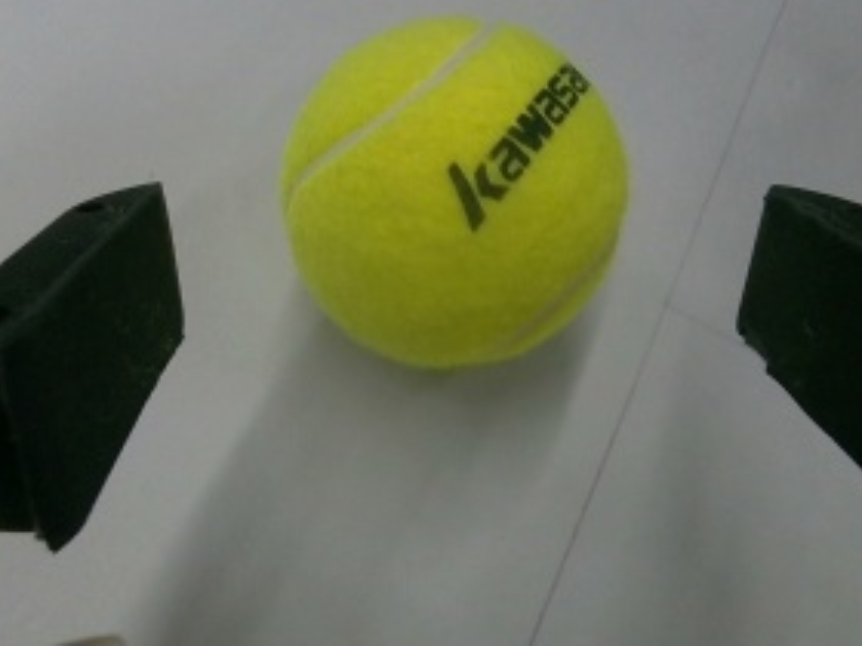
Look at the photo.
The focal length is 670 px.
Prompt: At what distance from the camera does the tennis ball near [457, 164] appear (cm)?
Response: Around 9.9 centimetres

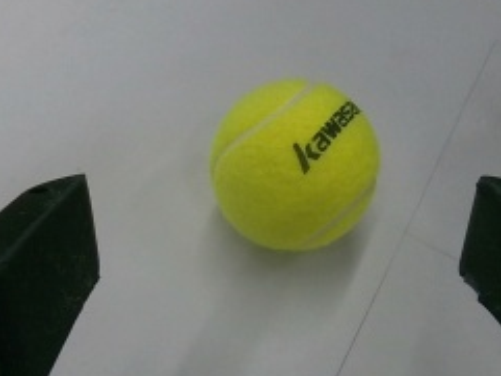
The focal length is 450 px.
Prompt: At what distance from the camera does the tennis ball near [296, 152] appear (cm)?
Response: Around 14.8 centimetres

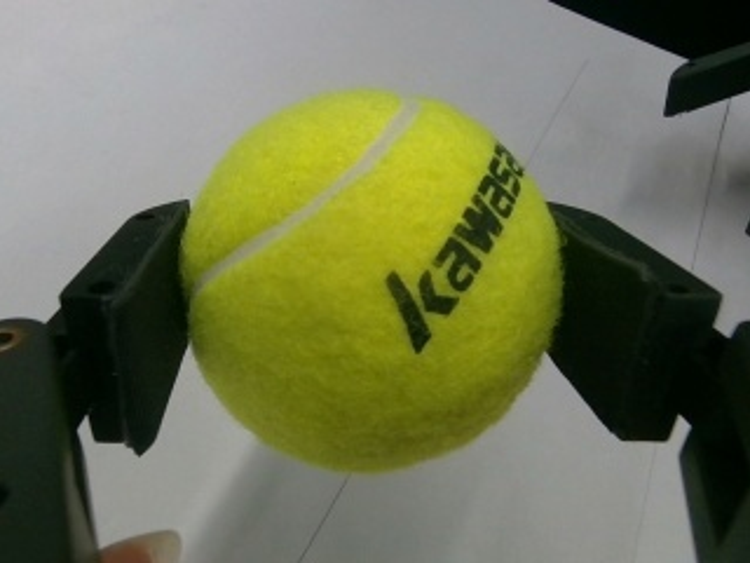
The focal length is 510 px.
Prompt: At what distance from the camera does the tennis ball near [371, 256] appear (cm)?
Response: Around 7.4 centimetres

